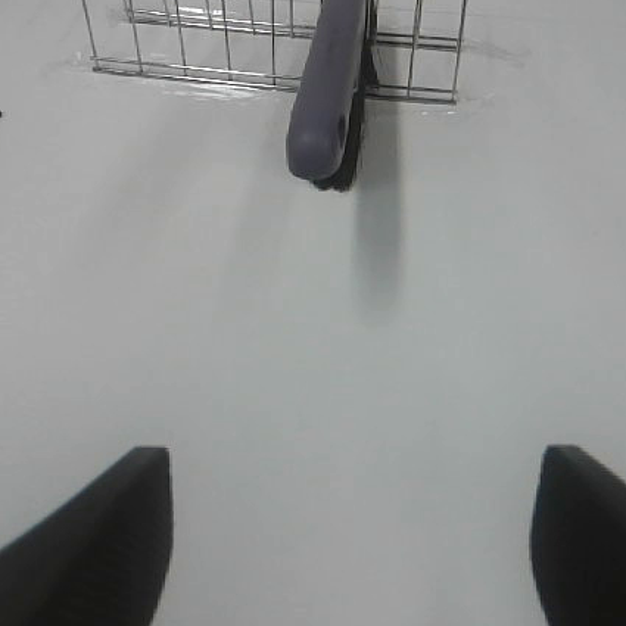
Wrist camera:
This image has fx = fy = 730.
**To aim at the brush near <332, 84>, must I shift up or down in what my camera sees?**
up

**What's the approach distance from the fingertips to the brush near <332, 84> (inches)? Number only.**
11.1

